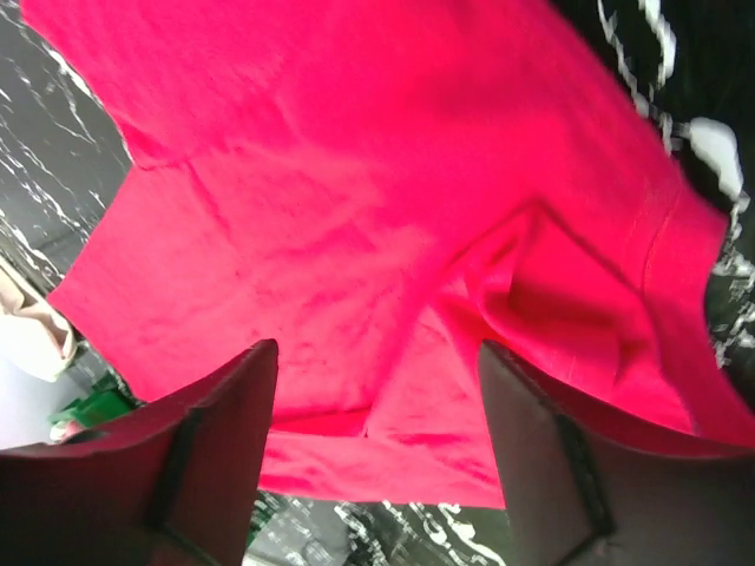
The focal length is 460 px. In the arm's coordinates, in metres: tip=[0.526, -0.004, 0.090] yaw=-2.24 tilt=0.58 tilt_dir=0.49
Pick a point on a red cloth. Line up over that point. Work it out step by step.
Red cloth: at (383, 185)
Spot straight below the gripper: (463, 245)
Error right in the picture ≈ -0.039 m
Error up in the picture ≈ 0.020 m
Picture right, in the arm's axes = (cos(yaw), sin(yaw)) = (cos(-2.24), sin(-2.24)) = (-0.620, -0.784)
Picture up, in the arm's axes = (-sin(yaw), cos(yaw)) = (0.784, -0.620)
Move = error right × picture right + error up × picture up = -0.039 × (-0.620, -0.784) + 0.020 × (0.784, -0.620) = (0.040, 0.018) m
Goal = tip + move = (0.526, -0.004) + (0.040, 0.018) = (0.566, 0.014) m
Distance to move = √(0.040² + 0.018²) = 0.044 m
Lined up before the move (within 0.02 m)? 0.044 ≥ 0.02, so no
